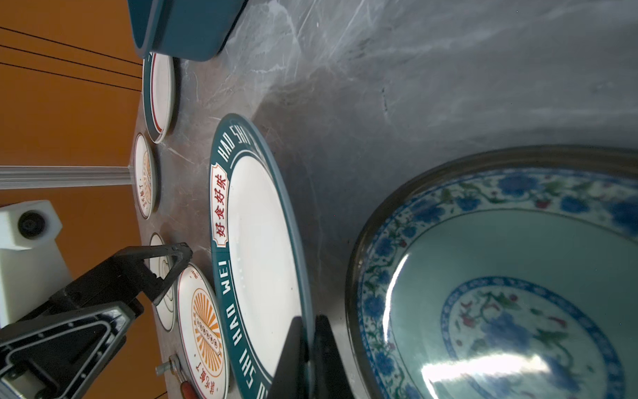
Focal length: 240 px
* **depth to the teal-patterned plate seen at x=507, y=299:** 4 inches
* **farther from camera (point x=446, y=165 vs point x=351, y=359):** point x=351, y=359
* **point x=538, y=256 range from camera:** 4 inches
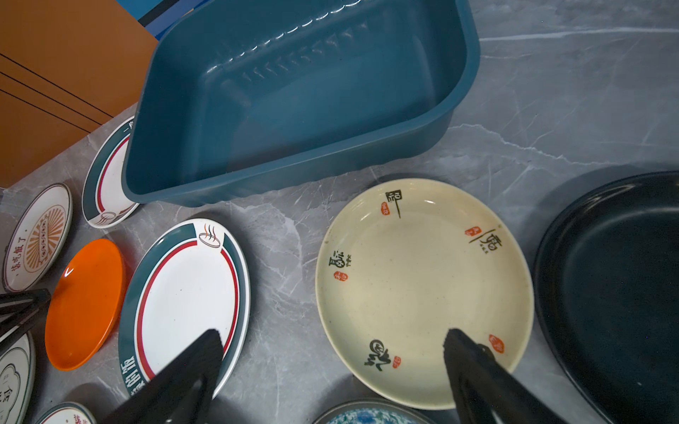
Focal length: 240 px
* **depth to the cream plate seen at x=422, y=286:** 7 inches
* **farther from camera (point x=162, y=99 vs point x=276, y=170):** point x=162, y=99
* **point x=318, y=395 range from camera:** 8 inches
